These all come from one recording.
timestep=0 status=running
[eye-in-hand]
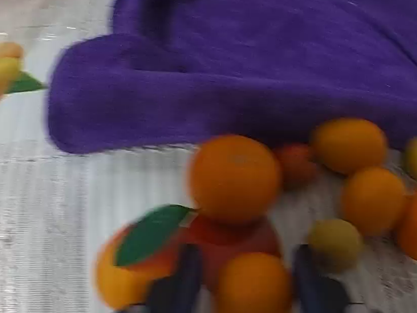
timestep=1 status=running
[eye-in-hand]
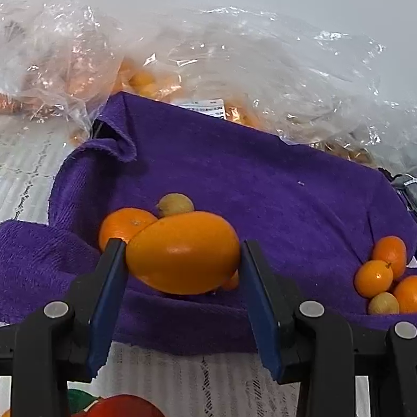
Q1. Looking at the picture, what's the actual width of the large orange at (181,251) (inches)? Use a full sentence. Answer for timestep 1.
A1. In reality, the large orange at (181,251) is 1.6 in wide.

